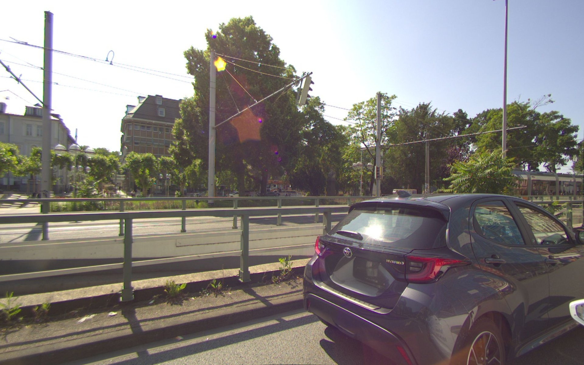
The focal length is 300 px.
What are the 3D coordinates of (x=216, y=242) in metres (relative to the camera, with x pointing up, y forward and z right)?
(-1.56, 8.43, -2.20)

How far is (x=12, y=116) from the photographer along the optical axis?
54223mm

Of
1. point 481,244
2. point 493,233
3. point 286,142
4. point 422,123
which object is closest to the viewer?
point 481,244

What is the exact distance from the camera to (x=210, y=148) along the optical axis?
63.7 ft

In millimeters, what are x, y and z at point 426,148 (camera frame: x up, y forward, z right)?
(3792, 32438, 14313)

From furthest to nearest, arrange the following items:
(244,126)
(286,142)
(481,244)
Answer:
1. (286,142)
2. (244,126)
3. (481,244)

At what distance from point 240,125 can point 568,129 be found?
55.0 meters

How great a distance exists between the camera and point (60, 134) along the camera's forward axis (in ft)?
209

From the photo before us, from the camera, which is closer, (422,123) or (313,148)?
(422,123)

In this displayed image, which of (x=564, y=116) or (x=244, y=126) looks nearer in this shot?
(x=244, y=126)

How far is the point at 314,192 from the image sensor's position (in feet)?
203

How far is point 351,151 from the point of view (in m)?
52.5

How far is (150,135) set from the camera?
6650cm

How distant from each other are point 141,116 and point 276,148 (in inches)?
2122

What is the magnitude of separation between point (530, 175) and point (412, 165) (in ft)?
39.3

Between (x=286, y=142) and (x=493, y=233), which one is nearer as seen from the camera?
(x=493, y=233)

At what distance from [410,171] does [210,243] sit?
3378cm

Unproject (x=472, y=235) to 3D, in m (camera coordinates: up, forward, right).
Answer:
(-0.42, 2.56, 1.52)

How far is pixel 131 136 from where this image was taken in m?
64.3

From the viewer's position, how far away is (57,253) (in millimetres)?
6629

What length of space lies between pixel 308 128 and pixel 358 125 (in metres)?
18.3

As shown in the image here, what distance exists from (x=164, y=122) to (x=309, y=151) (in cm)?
4290

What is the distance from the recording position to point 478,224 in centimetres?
245
